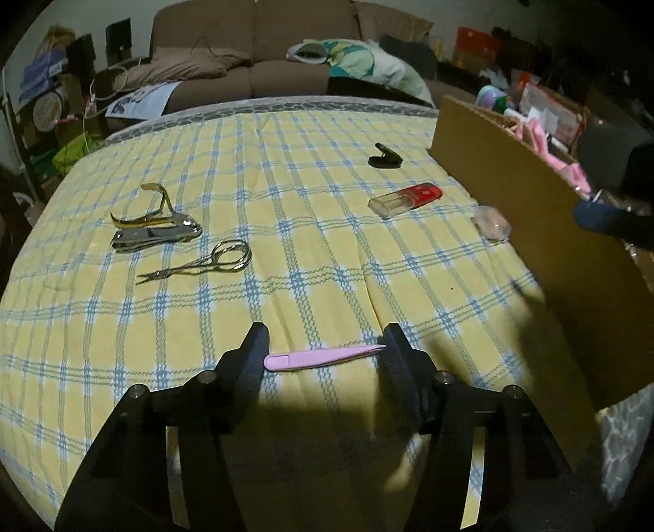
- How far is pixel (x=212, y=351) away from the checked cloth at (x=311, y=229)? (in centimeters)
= 10.4
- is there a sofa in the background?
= Yes, a brown sofa is behind the table.
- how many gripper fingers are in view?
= Two
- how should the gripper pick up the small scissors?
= Grip them by the finger loops and keep the pointed tips facing away from people.
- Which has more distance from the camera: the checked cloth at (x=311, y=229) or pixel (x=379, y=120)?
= pixel (x=379, y=120)
